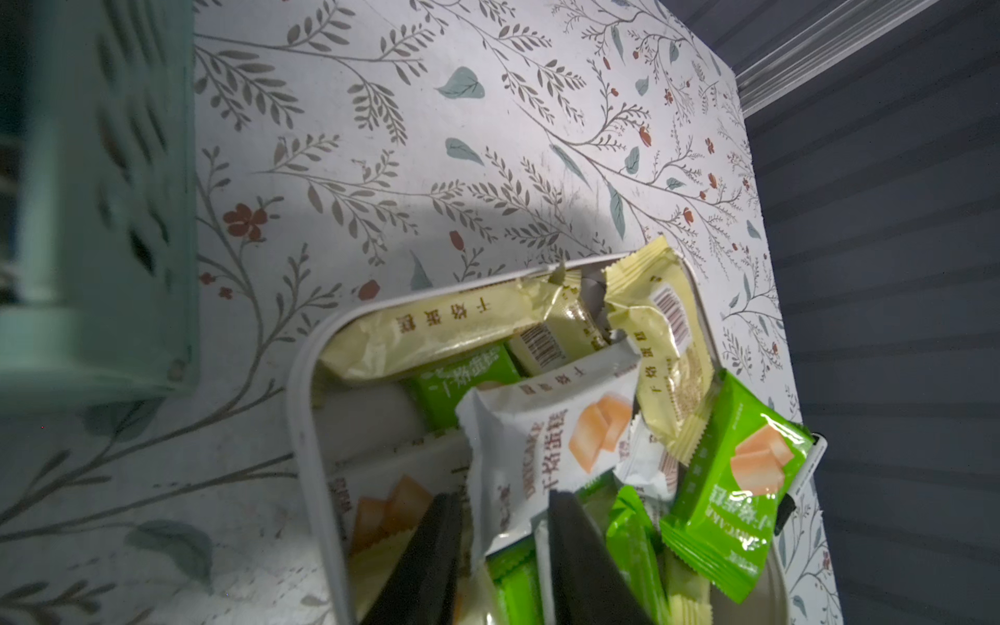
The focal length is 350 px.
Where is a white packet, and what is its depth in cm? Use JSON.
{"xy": [647, 465], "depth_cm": 15.6}
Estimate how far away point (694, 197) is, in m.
0.323
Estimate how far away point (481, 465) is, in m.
0.100
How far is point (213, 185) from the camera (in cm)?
12.4
